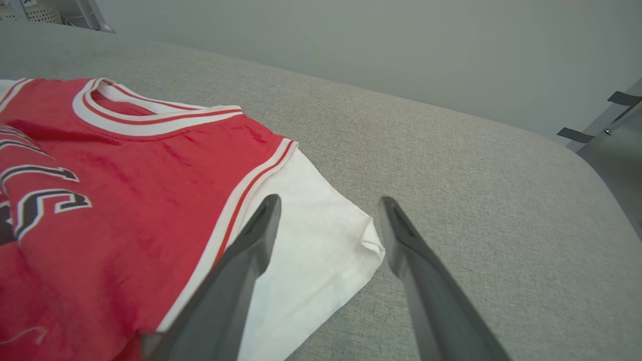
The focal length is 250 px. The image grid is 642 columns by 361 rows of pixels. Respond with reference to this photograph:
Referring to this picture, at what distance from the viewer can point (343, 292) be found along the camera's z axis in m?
0.16

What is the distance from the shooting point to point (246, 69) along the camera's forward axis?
33.6 cm

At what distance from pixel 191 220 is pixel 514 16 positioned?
530mm

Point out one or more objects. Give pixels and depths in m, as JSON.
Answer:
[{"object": "grey wall", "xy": [350, 50], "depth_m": 0.492}]

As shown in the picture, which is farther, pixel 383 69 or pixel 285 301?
pixel 383 69

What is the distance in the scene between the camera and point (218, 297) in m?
0.06

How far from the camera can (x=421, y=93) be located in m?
0.51

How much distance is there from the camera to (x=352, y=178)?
22.2 cm

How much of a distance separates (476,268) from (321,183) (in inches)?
5.32

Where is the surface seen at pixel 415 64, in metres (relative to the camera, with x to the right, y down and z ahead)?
(0.184, -0.224, 0.474)

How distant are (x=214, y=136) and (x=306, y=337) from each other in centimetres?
17.7

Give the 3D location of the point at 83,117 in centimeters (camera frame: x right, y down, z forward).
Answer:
(-21.1, -5.6, 21.1)

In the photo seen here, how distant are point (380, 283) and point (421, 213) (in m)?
0.07

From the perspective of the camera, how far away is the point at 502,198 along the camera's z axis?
234 millimetres

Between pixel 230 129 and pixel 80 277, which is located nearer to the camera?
pixel 80 277

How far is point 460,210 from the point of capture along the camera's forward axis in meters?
0.22

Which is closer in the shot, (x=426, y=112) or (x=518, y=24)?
(x=426, y=112)

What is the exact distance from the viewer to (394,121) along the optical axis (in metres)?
0.29
